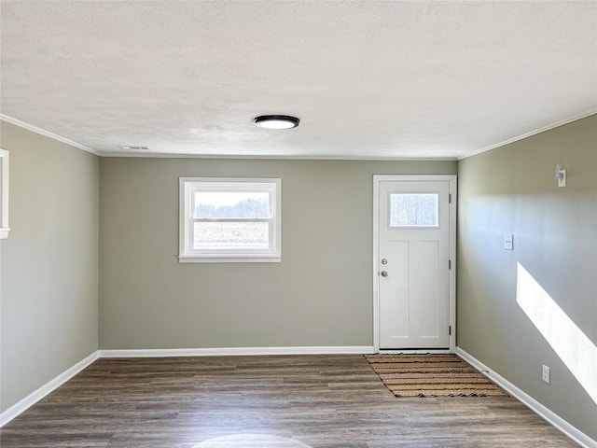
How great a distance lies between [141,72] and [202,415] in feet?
8.41

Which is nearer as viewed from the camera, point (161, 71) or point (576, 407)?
point (161, 71)

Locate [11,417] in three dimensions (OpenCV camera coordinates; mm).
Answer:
(-2156, 1455, 3246)

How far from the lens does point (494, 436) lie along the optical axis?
10.0 ft

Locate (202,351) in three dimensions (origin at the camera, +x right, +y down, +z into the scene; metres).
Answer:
(-1.09, 1.45, 4.91)

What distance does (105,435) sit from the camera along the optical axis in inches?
120

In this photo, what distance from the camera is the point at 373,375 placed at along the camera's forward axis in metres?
4.30

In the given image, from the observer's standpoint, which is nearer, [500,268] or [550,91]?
[550,91]

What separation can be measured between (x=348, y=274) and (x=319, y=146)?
5.32 feet

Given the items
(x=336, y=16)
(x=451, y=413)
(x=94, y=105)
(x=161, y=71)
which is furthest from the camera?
(x=451, y=413)

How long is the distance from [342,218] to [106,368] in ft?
9.84

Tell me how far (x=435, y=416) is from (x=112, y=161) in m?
4.10

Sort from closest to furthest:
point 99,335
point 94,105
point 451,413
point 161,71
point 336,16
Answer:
point 336,16 → point 161,71 → point 94,105 → point 451,413 → point 99,335

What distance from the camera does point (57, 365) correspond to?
3.94m

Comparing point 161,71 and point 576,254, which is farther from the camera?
point 576,254

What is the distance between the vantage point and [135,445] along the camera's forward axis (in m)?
2.90

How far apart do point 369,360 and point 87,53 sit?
13.2ft

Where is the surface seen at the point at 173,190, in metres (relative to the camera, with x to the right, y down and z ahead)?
(-1.42, -0.37, 4.88)

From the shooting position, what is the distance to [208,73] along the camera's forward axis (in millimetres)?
2115

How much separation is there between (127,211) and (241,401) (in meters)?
2.49

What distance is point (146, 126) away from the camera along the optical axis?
11.0 ft

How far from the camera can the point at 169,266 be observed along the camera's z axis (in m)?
4.88

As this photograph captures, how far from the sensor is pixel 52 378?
385 centimetres
